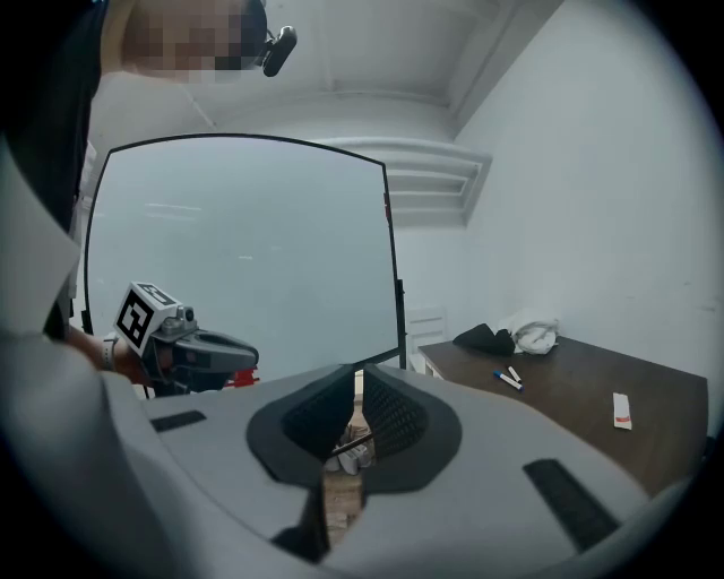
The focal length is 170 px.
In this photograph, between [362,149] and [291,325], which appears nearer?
[291,325]

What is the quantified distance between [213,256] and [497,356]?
118.1 centimetres

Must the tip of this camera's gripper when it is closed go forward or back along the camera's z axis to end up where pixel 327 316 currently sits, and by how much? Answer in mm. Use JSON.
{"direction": "forward", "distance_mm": 484}

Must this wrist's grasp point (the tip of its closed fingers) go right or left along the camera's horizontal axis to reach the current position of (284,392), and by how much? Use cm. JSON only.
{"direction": "left", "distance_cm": 2.6}

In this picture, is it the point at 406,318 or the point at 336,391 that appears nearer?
the point at 336,391

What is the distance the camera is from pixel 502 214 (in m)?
1.021

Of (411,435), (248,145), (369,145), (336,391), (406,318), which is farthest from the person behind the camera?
(406,318)

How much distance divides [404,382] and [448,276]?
1.644m

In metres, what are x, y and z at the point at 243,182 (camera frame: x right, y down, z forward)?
(-0.386, -0.335, 0.440)

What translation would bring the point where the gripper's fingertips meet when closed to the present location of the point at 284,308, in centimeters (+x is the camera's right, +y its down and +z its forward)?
(-24.2, 2.0, 40.8)

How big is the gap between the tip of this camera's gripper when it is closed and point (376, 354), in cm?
64.0

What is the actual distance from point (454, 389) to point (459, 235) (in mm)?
1806

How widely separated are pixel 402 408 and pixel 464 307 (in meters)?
1.753

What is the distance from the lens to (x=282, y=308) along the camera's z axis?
511 millimetres

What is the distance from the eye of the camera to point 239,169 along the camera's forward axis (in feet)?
1.405

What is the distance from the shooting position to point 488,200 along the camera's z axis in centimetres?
114.1

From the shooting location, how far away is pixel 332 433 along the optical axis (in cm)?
7.5

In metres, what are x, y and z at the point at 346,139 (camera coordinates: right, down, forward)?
(-0.102, -0.945, 0.905)

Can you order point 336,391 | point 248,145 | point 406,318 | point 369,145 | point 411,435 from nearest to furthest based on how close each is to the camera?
1. point 411,435
2. point 336,391
3. point 248,145
4. point 369,145
5. point 406,318

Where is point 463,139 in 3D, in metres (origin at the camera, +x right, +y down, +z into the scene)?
(0.990, -1.436, 1.225)

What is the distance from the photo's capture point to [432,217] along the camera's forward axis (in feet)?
4.964

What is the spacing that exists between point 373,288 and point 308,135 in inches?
63.48

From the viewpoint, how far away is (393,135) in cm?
129.6

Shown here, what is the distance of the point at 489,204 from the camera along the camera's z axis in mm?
1139

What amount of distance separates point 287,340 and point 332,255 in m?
0.331

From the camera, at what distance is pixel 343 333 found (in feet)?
2.036

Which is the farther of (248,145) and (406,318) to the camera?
(406,318)
